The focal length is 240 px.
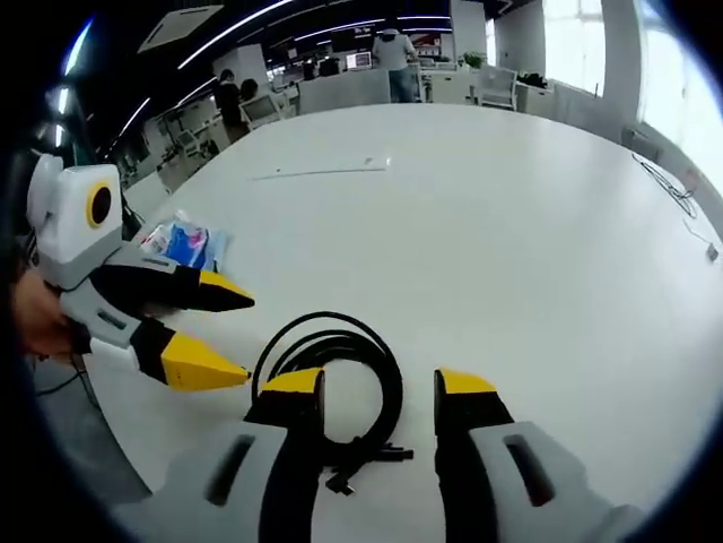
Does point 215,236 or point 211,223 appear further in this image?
point 211,223

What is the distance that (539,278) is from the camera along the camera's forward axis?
0.20m

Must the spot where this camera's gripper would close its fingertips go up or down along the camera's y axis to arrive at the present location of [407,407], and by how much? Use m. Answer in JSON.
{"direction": "down", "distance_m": 0.048}

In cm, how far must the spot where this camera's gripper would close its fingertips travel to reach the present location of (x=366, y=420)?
6.1

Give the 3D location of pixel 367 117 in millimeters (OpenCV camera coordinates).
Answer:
(-18, -470, 660)

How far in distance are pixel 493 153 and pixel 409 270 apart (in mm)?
345

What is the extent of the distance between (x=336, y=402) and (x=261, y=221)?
28.2 cm

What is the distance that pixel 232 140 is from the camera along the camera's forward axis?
2.92 metres

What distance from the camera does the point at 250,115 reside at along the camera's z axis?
2.07 metres

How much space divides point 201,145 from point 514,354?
5.06 metres

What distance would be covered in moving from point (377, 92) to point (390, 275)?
98.9 cm

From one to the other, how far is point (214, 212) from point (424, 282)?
0.42 m

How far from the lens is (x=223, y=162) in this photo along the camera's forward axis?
642 mm

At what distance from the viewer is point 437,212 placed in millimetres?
286

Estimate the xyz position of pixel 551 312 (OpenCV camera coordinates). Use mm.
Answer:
(167, 46, 174)

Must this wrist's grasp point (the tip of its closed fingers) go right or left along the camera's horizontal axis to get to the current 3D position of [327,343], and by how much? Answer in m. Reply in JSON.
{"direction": "left", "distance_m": 0.049}

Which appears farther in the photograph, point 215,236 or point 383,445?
point 215,236

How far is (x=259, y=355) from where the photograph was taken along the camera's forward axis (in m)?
0.19

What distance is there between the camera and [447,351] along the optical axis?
6.80 inches

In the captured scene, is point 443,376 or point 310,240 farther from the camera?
point 310,240

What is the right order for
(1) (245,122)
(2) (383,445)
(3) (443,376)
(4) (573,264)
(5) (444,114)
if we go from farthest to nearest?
(1) (245,122), (5) (444,114), (4) (573,264), (2) (383,445), (3) (443,376)

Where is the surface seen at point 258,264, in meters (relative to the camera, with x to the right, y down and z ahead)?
(-0.141, 0.000, 0.268)

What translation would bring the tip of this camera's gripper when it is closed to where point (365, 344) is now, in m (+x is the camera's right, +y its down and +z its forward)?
(-0.017, 0.005, 0.045)

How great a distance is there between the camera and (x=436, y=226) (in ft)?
0.88

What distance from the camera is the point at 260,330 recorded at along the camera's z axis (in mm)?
207

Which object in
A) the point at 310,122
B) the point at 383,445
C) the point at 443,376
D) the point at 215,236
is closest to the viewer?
the point at 443,376

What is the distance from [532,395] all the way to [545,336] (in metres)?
0.06
